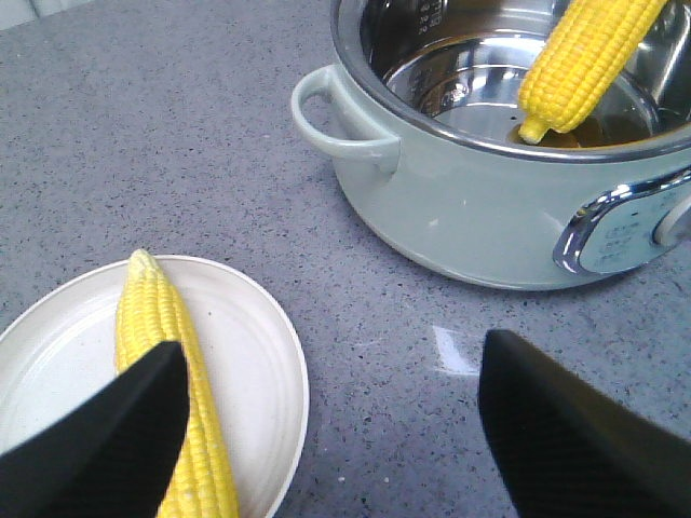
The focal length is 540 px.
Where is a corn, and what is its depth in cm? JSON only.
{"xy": [598, 32], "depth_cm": 32.4}
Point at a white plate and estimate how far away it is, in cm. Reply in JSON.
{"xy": [58, 348], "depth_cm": 33.7}
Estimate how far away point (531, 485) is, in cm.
9.7
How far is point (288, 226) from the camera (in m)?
0.398
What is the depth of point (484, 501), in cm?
28.5
